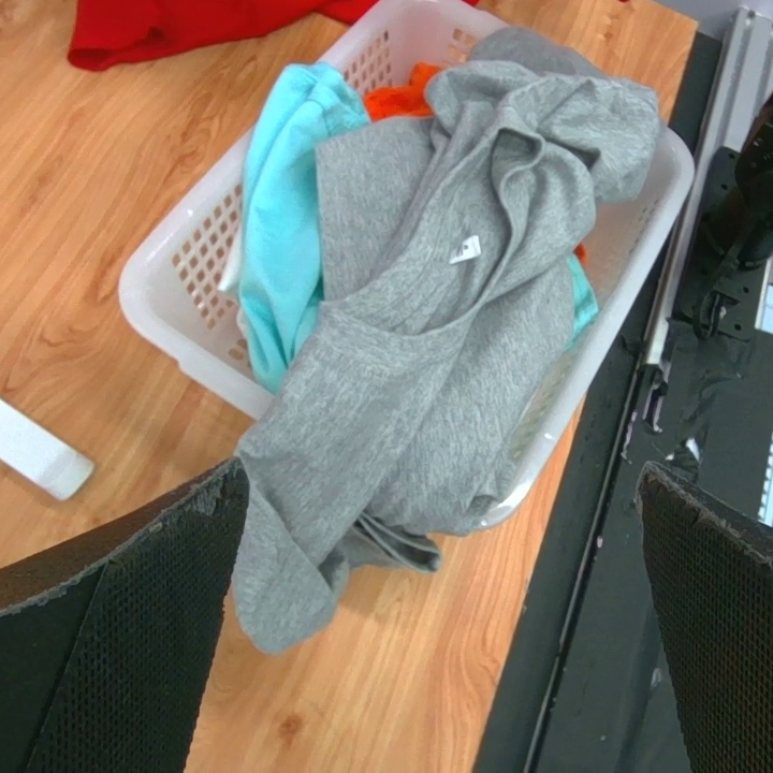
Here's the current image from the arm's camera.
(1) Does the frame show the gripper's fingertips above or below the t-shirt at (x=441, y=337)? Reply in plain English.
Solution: In the frame, the gripper's fingertips are below the t-shirt at (x=441, y=337).
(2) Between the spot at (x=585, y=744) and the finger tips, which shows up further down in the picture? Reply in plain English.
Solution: The spot at (x=585, y=744) is further down in the picture.
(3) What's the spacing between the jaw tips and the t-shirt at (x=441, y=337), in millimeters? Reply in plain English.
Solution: Straight-line range from the fingertips to the t-shirt at (x=441, y=337): 211 millimeters.
